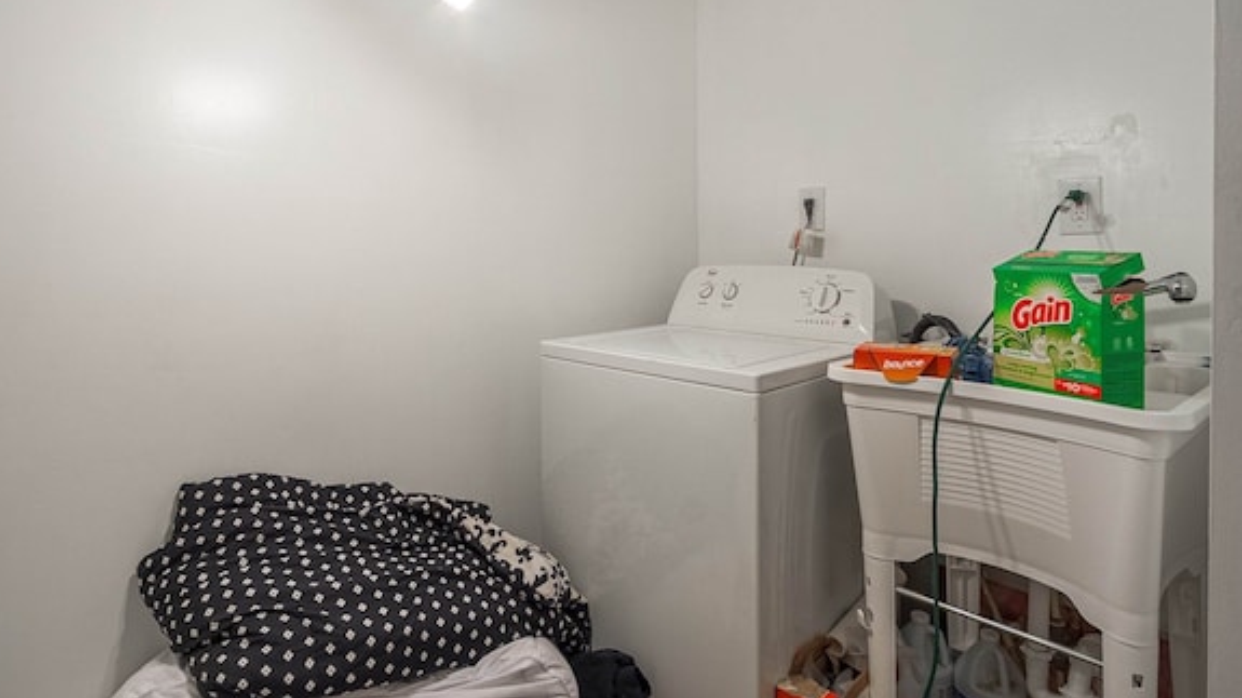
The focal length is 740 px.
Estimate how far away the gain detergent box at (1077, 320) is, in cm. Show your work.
Edge pixels: (1067, 250), (1067, 396)
Real size ~ 21.6 cm
Apparent size = 396 - 250 = 146 px
Depth = focal length * real size / apparent size = 740 * 21.6 / 146 = 109.5 cm
